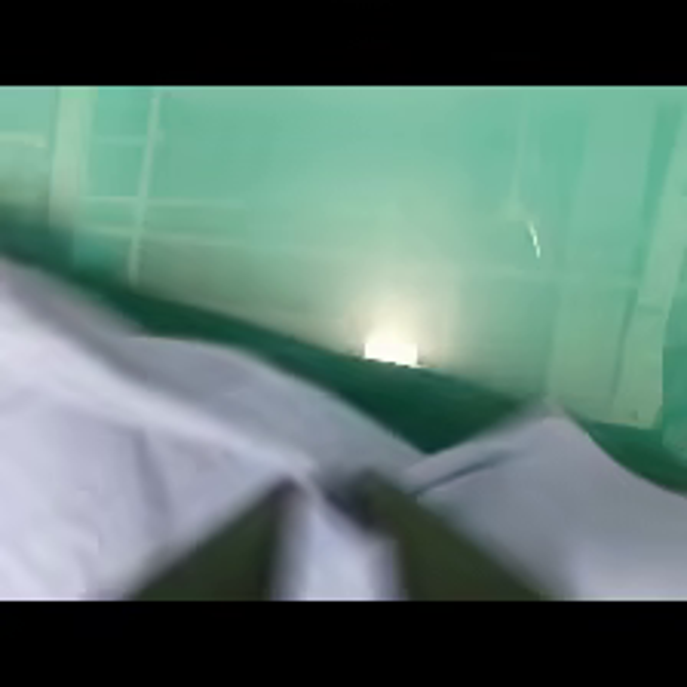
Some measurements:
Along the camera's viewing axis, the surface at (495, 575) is 111 mm out.
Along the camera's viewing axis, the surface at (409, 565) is 120 mm out.
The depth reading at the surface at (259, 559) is 118 mm.
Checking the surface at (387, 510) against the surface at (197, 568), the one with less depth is the surface at (197, 568).
